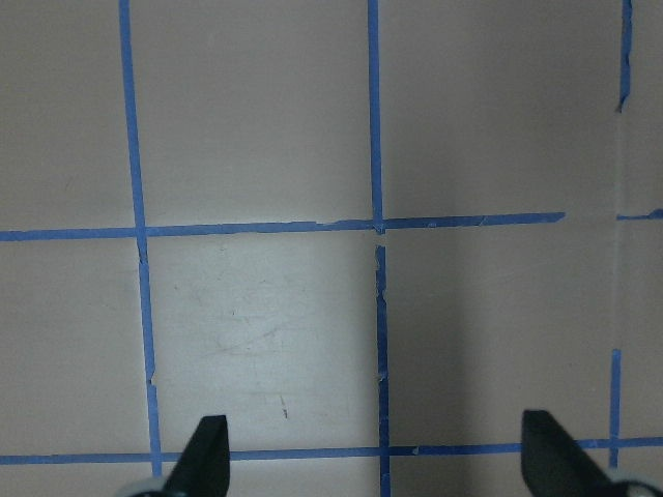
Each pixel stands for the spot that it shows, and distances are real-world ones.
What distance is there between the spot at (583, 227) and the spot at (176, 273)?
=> 41.1 cm.
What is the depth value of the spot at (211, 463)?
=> 12.1 cm.
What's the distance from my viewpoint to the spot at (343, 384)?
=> 50.5 cm.
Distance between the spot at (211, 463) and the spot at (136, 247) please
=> 40.9 cm.
